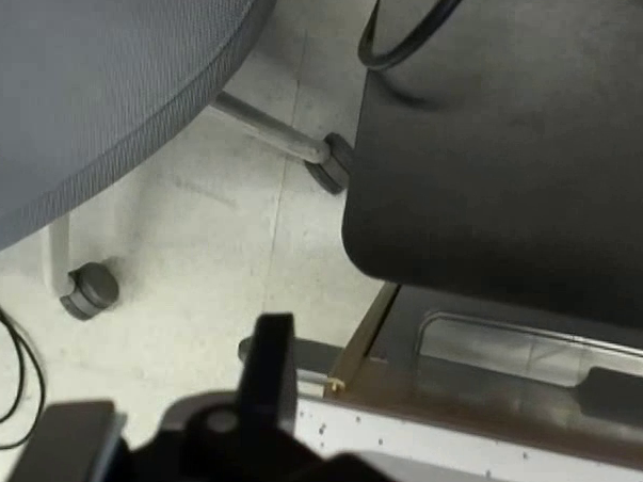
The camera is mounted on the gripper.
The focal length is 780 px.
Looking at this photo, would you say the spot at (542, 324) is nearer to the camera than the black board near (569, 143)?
no
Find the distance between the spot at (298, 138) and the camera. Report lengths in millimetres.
904 millimetres from the camera.
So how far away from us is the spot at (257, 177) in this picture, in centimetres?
Approximately 103.1 centimetres.
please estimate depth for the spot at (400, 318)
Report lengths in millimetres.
About 572 millimetres from the camera.
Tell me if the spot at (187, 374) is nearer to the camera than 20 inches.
no
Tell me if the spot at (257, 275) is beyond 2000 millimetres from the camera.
no
